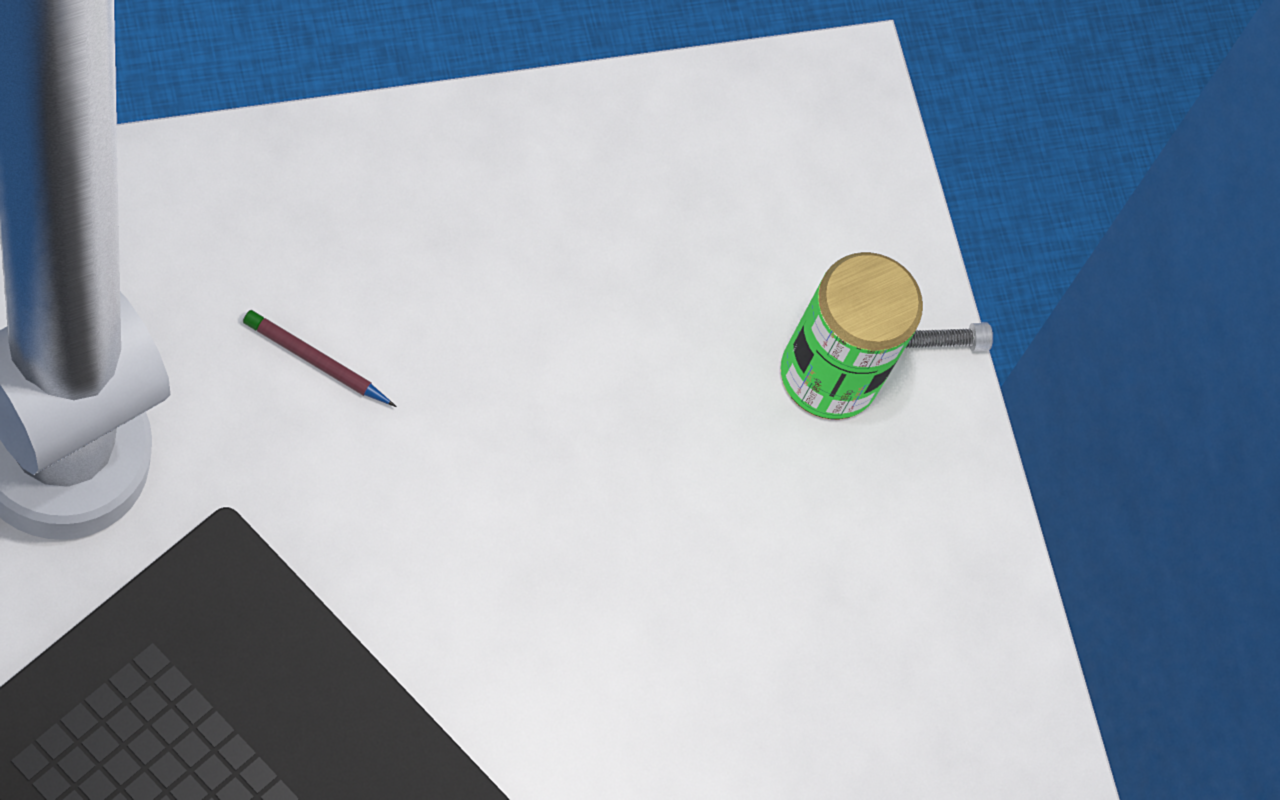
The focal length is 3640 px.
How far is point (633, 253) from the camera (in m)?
2.36
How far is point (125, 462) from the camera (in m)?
2.21
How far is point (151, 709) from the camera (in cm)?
217.4
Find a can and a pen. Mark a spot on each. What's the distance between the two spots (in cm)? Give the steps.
Can: pixel (851, 335), depth ≈ 222.8 cm
Pen: pixel (314, 356), depth ≈ 228.3 cm
Offset across the image ≈ 33.3 cm
Depth offset = 228.3 - 222.8 = 5.5 cm
Straight-line distance = sqrt(offset across the image^2 + depth offset^2) = sqrt(33.3^2 + 5.5^2) = 33.8 cm
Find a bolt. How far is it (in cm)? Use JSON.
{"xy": [955, 337], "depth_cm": 236.1}
